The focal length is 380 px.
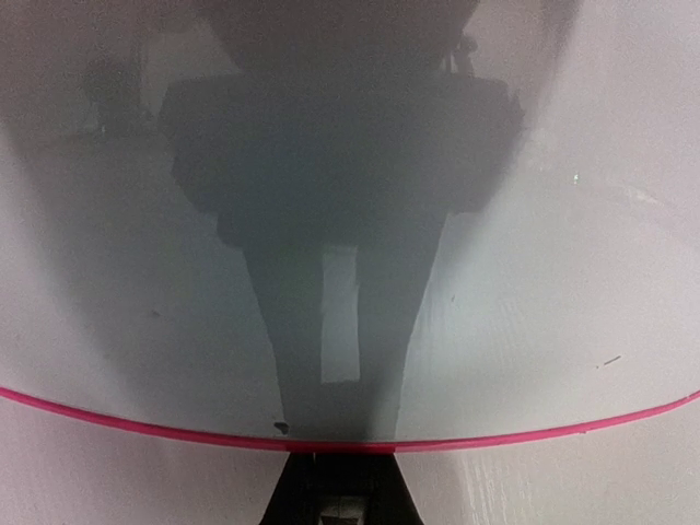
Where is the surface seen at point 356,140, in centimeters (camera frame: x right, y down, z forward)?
(0.2, -2.0, 5.7)

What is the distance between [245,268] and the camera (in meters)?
0.071

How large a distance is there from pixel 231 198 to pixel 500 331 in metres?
0.062

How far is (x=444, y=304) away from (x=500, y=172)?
0.029 meters

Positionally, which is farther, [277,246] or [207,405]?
[207,405]

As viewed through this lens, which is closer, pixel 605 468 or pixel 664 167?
pixel 664 167

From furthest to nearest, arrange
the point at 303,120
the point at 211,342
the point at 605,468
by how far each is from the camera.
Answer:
1. the point at 605,468
2. the point at 211,342
3. the point at 303,120

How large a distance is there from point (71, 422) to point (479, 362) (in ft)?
0.413

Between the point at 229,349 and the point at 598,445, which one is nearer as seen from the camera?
the point at 229,349

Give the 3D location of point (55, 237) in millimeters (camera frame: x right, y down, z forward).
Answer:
(-63, -6, 66)

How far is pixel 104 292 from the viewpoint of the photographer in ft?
0.243

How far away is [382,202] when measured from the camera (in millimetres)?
64

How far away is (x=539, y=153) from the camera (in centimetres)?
5.8

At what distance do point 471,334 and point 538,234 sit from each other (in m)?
0.026

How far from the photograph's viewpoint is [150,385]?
8.7cm

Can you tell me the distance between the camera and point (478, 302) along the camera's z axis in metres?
0.074

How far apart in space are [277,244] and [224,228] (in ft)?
0.033

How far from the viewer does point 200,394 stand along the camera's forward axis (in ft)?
0.285

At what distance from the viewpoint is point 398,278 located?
71mm

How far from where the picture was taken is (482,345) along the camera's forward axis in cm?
7.9

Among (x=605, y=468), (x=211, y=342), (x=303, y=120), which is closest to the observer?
(x=303, y=120)

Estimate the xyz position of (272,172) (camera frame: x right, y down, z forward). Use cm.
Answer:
(-1.1, -1.5, 6.0)
